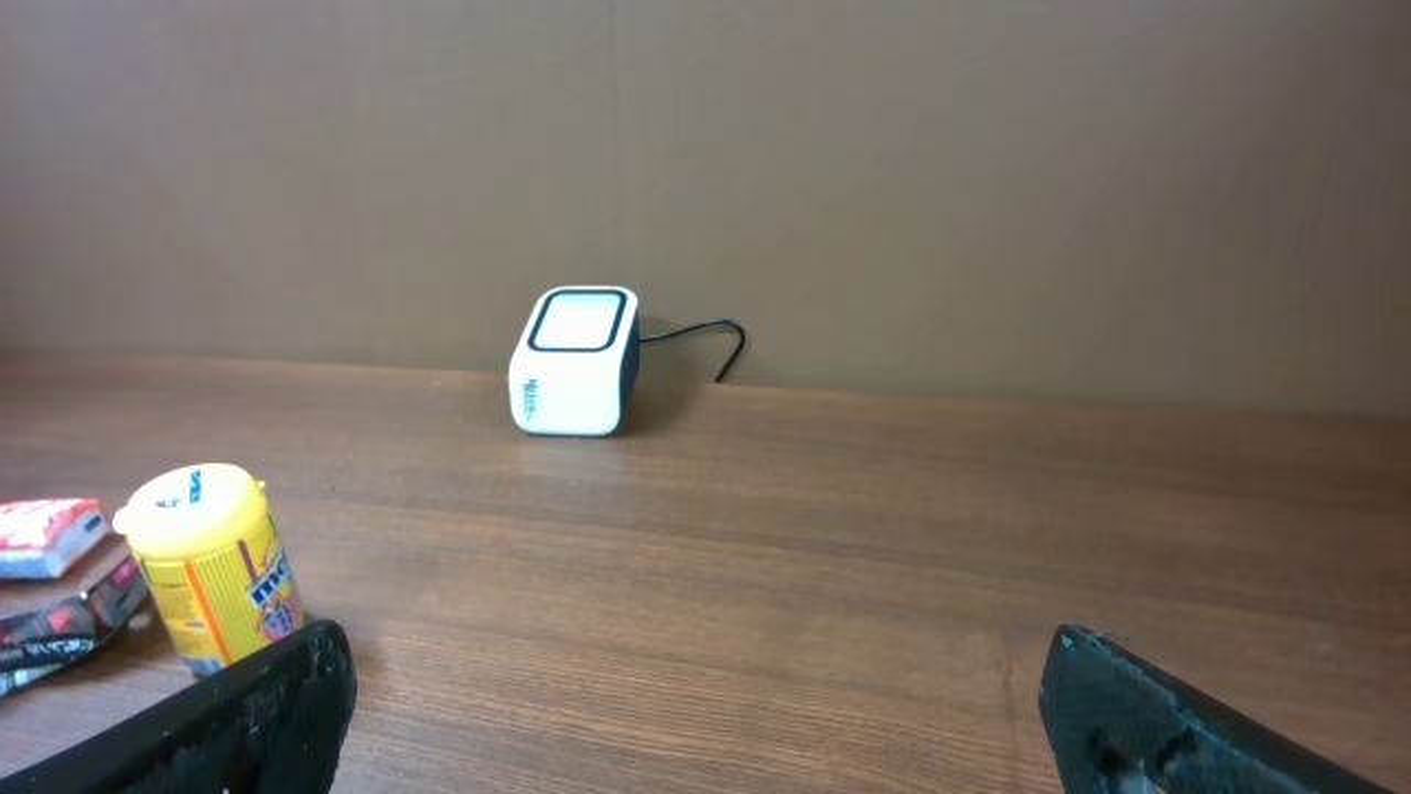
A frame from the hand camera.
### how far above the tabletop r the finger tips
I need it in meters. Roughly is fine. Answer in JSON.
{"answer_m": 0.19}

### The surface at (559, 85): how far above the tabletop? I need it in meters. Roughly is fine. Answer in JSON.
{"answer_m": 0.26}

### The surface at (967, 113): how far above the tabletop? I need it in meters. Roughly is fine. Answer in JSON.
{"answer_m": 0.23}

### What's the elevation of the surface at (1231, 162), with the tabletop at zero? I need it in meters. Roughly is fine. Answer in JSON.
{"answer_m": 0.19}

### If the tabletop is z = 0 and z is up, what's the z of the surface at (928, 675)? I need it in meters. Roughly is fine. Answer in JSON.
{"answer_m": 0.00}

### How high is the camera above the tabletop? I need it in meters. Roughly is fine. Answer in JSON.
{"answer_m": 0.26}

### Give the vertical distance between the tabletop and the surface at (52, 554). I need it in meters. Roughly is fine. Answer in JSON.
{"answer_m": 0.02}

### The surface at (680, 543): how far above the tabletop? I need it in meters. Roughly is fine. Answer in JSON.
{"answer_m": 0.00}

